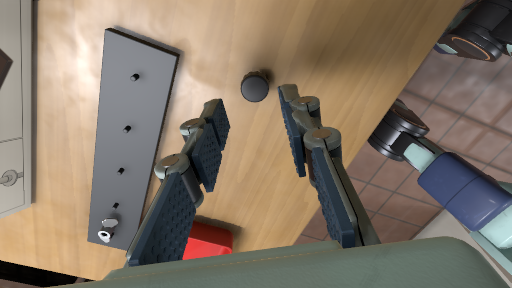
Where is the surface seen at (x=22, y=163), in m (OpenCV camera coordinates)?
(-0.250, 0.021, 0.275)

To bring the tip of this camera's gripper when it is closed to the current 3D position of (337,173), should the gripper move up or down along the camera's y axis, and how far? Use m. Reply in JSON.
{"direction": "down", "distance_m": 0.026}

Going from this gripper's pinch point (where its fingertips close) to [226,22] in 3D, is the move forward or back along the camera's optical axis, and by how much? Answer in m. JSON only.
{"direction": "forward", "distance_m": 0.045}

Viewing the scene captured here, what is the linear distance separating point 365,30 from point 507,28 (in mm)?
416

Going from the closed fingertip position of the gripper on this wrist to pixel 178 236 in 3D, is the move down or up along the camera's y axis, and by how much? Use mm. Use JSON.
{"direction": "down", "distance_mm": 52}

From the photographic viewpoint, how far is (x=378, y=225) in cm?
142.2

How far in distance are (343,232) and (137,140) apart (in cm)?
24.3

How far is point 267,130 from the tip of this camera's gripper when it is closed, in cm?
9.8

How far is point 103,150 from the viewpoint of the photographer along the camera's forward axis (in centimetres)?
26.9

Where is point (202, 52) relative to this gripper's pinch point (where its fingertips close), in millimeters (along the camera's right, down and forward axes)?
(-45, -65, 58)

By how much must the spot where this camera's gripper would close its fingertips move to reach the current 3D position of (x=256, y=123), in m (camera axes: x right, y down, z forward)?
(0.003, -0.005, 0.093)

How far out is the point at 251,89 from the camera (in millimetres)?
225

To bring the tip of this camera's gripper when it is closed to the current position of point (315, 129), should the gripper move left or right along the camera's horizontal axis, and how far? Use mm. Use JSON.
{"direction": "right", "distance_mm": 29}

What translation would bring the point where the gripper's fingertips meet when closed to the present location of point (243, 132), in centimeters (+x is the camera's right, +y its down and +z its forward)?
(-1.1, 0.4, 9.8)

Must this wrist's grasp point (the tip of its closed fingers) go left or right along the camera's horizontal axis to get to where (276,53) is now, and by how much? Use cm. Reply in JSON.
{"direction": "right", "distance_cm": 2.0}

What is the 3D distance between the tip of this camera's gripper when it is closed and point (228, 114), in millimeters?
92

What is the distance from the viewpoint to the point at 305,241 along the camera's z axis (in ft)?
4.901

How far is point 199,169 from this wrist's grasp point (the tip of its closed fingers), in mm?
58

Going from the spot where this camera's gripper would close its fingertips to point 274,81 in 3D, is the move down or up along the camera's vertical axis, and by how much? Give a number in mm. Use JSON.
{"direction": "up", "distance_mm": 43}

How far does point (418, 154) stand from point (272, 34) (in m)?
0.457
